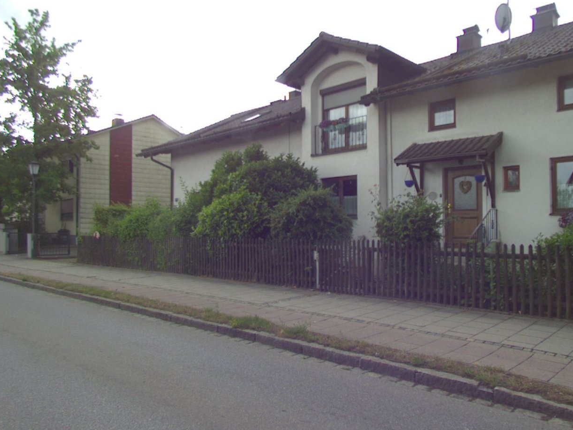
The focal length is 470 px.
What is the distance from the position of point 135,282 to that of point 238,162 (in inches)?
180

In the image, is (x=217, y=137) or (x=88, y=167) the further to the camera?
(x=88, y=167)

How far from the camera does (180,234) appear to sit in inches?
529

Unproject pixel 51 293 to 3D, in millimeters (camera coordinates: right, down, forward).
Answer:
(-5297, 1707, 10806)

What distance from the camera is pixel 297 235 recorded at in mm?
10217

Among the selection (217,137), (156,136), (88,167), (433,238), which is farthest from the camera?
(156,136)

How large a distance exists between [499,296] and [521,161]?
5.20m

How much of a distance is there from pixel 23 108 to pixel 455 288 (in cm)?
3116

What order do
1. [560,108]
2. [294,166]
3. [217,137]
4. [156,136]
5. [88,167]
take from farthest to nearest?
1. [156,136]
2. [88,167]
3. [217,137]
4. [294,166]
5. [560,108]

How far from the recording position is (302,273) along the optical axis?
1000 cm

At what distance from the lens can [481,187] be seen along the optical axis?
11.7 metres

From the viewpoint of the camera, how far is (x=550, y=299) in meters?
6.74

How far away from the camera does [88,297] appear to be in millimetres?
9395

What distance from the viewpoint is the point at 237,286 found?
34.7ft

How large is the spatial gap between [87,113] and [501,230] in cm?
2507

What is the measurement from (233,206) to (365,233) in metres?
4.11

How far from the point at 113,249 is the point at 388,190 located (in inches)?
360

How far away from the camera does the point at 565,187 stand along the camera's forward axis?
10359mm

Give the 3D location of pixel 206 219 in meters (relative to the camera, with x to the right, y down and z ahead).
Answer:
(-2.03, 0.11, 12.11)

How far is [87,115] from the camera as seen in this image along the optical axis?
28.5 meters

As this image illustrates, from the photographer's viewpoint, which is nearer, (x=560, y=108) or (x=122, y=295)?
(x=122, y=295)

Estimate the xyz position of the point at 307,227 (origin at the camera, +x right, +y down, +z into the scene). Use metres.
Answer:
(0.47, 0.25, 10.12)

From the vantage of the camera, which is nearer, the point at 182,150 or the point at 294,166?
the point at 294,166
